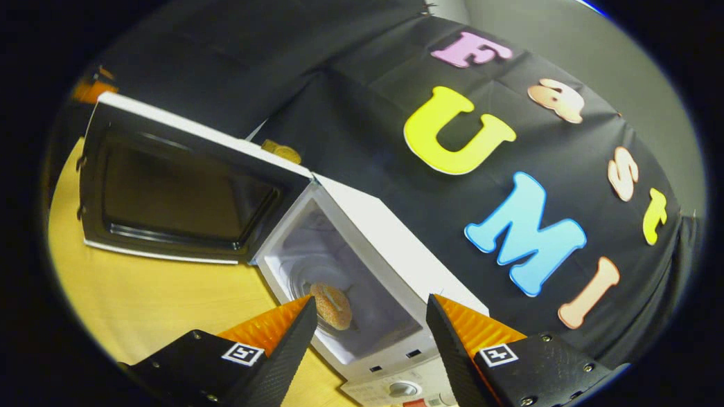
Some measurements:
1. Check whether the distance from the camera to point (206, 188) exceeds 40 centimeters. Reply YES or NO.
NO
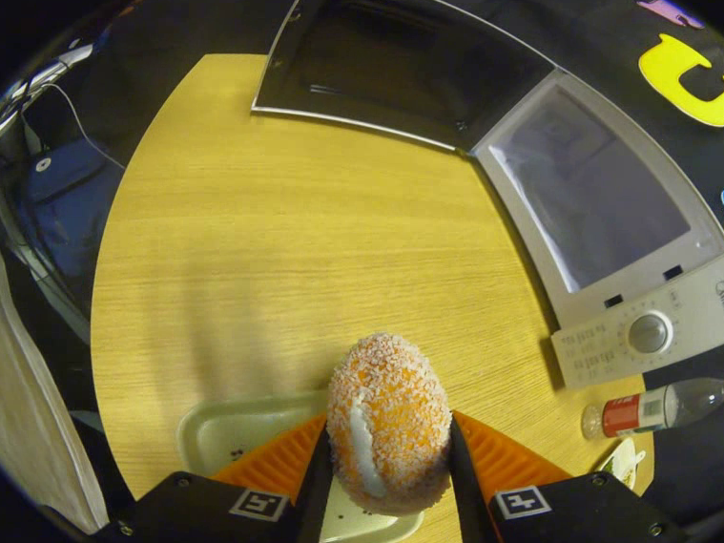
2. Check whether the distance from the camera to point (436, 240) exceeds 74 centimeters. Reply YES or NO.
NO
